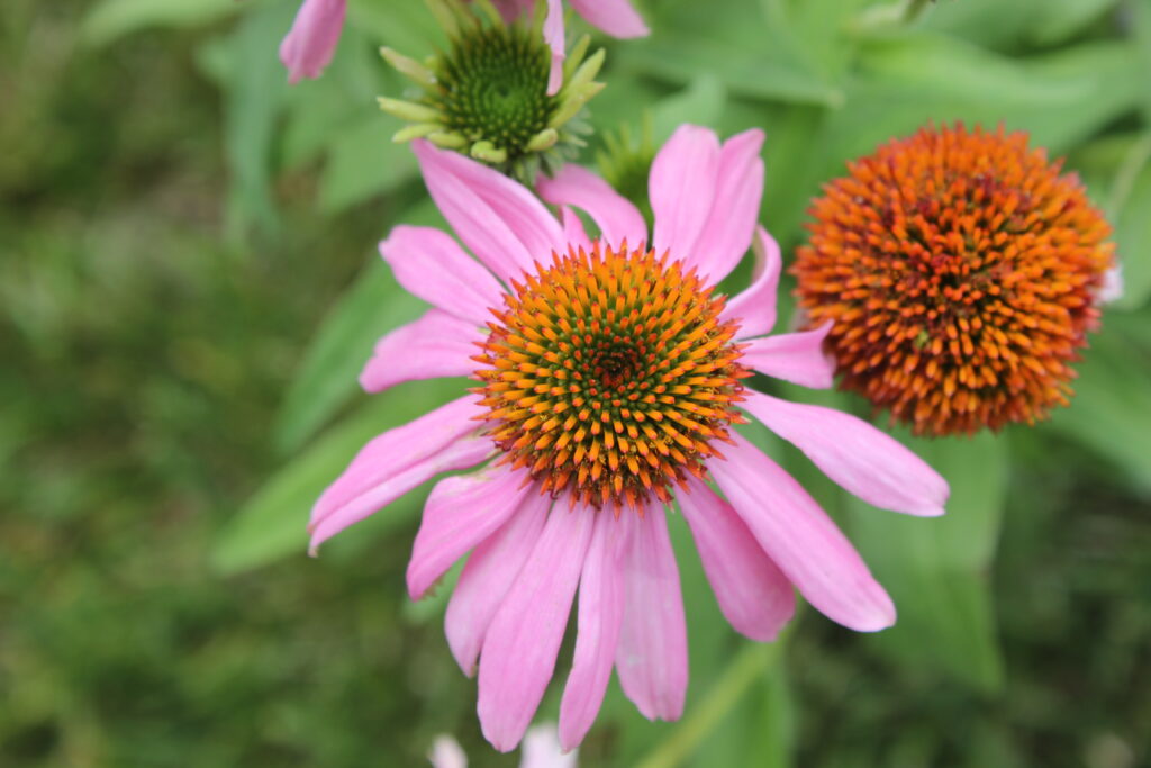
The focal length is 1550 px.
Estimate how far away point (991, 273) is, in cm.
18.9
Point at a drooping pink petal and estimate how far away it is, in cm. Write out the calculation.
Position in the image: (531, 626)
Edge pixels: (491, 744), (577, 505)
Size in pixels = sqrt((577 - 491)**2 + (744 - 505)**2) = 254 px
Actual size ~ 3.0 cm
Distance = focal length * actual size / size in pixels = 1550 * 3.0 / 254 = 18.3 cm
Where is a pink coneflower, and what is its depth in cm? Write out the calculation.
Position in the image: (609, 430)
Edge pixels: (554, 181), (673, 715)
Size in pixels = sqrt((673 - 554)**2 + (715 - 181)**2) = 547 px
Actual size ~ 6.8 cm
Distance = focal length * actual size / size in pixels = 1550 * 6.8 / 547 = 19.3 cm
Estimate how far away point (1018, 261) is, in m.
0.19
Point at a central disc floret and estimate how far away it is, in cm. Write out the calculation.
Position in the image: (610, 375)
Edge pixels: (483, 399), (739, 351)
Size in pixels = sqrt((739 - 483)**2 + (399 - 351)**2) = 260 px
Actual size ~ 3.2 cm
Distance = focal length * actual size / size in pixels = 1550 * 3.2 / 260 = 19.1 cm
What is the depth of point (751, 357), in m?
0.20
